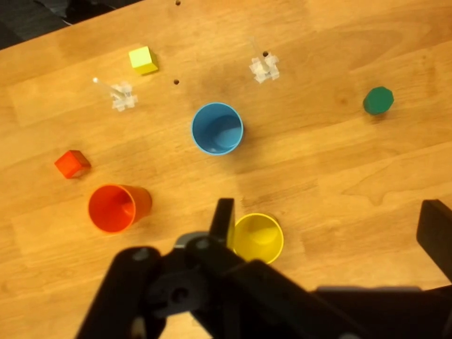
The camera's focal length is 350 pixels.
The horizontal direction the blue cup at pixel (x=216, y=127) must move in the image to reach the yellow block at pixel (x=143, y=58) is left.
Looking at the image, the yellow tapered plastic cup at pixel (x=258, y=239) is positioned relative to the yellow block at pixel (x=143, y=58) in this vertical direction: down.
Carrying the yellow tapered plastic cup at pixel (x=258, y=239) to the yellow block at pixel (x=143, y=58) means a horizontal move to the left in the frame.
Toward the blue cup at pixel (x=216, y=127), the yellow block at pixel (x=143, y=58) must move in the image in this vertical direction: down.
